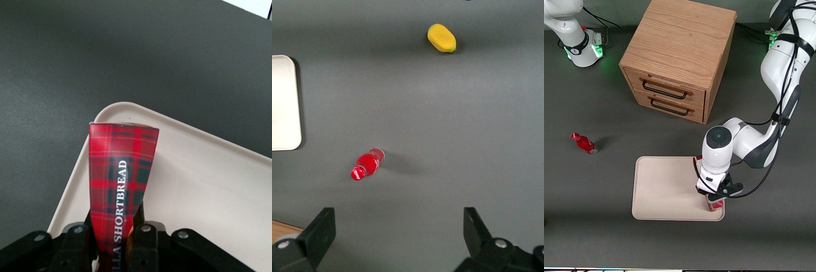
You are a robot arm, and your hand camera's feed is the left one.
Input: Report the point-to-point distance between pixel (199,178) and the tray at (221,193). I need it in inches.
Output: It comes to 1.2 inches.
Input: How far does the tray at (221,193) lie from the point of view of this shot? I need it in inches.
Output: Maybe 9.5 inches.
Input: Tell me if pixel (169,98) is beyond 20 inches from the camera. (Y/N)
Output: N
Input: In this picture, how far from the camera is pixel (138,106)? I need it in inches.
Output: It's roughly 9.4 inches from the lens.
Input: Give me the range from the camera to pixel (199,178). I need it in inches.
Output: I'd say 9.5 inches.
